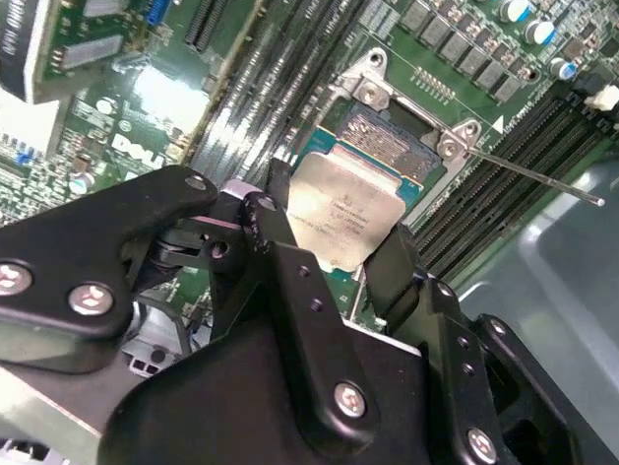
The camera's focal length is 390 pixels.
Which would the camera see as farther away: the cpu at [345, 215] or the spot at pixel [168, 324]? Answer: The spot at pixel [168, 324]
If I'm looking through this camera, how far away is the open motherboard socket at [390, 134]? Answer: Around 18.2 centimeters
Work out how far the open motherboard socket at [390, 134] is from the cpu at [345, 215]. Answer: Around 6.0 centimeters
what's the real distance the spot at pixel [410, 316] to the spot at pixel [602, 104] Answer: Around 12.7 centimeters
